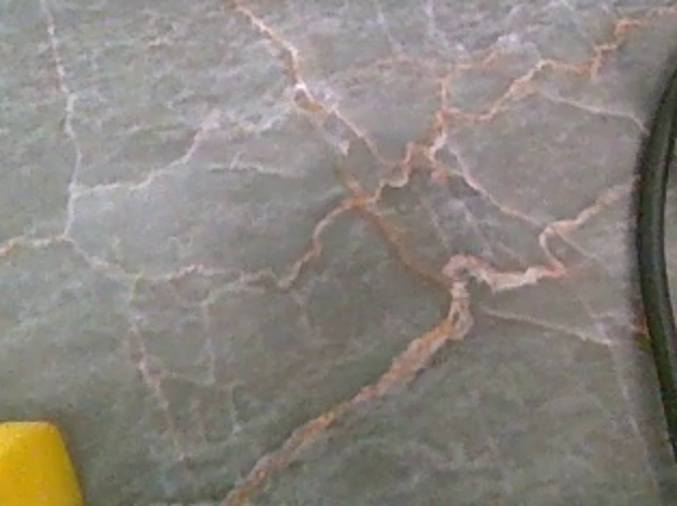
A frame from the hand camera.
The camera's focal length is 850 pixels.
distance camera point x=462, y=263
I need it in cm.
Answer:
10.2
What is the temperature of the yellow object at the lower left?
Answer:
The temperature of the yellow object cannot be determined from the photo.
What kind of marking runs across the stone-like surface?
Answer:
Irregular, branching pinkish-orange and whitish veins
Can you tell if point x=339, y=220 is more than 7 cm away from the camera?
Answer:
yes
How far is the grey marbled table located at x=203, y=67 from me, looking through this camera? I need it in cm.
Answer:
10.2
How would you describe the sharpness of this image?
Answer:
Slightly soft and grainy
